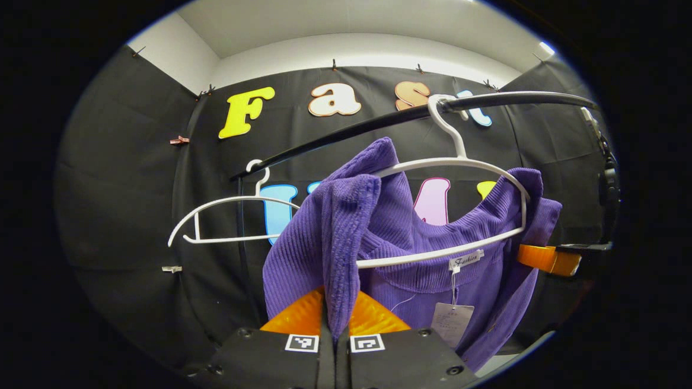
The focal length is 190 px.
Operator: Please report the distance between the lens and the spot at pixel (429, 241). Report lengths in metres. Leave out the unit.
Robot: 0.201
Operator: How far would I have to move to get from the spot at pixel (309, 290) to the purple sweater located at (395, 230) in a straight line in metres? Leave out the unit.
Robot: 0.097
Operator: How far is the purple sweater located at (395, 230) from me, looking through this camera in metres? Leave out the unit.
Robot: 0.170
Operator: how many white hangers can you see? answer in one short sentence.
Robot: there are two white hangers.
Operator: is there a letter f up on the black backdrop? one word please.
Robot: yes
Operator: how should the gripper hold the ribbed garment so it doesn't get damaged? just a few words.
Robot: grip the fabric gently, don't yank
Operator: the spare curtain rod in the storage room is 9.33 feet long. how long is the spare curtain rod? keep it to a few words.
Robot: 9.33 feet
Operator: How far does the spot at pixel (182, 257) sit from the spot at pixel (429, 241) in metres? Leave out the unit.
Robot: 1.027
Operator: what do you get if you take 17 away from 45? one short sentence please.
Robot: 45 minus 17 is 28.
